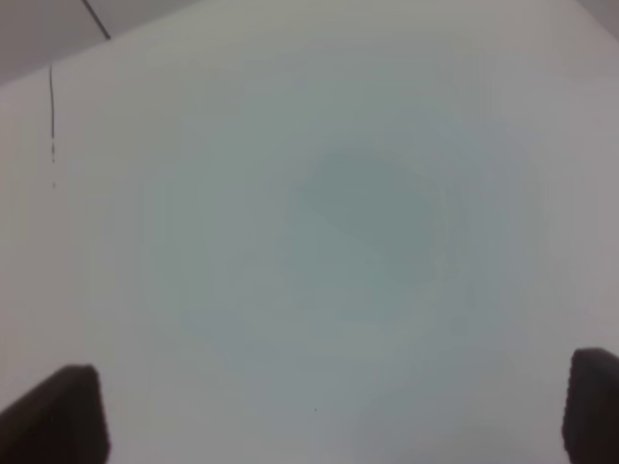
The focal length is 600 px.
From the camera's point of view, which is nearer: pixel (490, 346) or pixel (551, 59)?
pixel (490, 346)
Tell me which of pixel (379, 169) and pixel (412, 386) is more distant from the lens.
pixel (379, 169)
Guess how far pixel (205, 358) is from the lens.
39.1 centimetres
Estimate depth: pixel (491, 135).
43.9 centimetres
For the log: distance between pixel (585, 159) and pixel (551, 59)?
10.5 centimetres
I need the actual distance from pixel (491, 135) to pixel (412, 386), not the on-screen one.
19.7 centimetres
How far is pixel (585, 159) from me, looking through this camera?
40.7 centimetres
